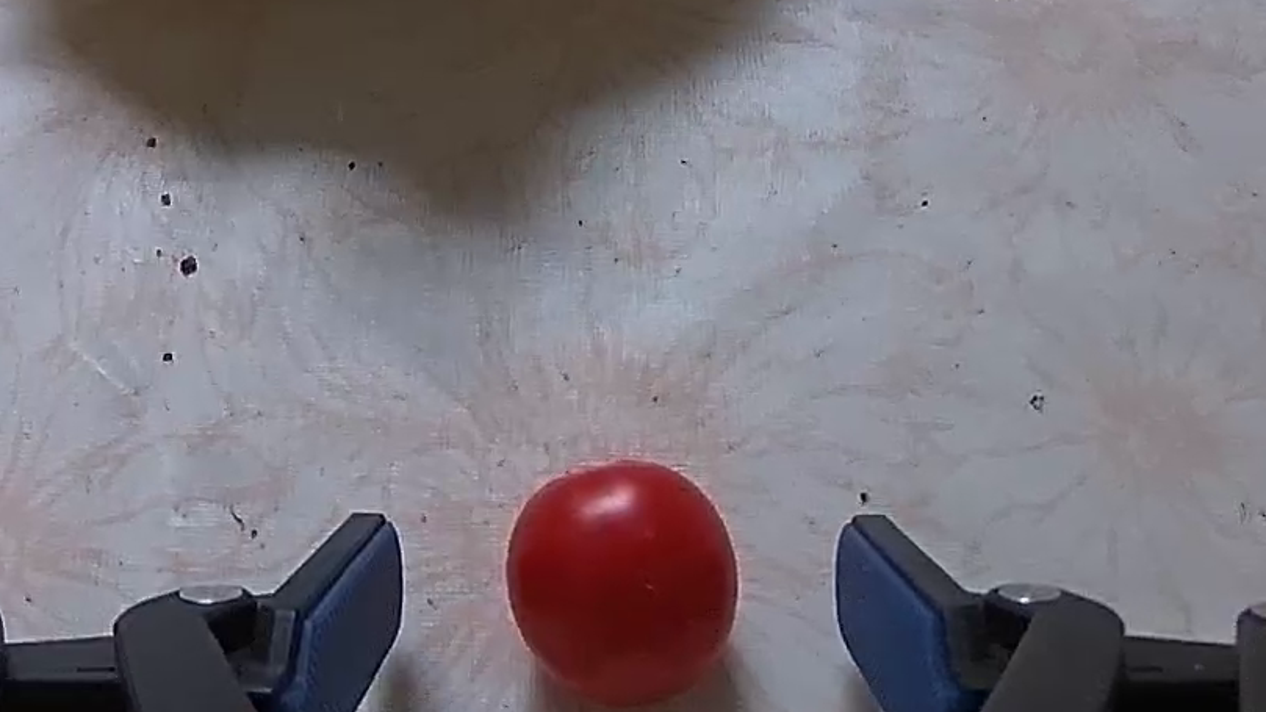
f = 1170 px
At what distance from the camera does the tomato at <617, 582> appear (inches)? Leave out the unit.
5.8
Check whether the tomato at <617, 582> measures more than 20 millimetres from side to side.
Yes
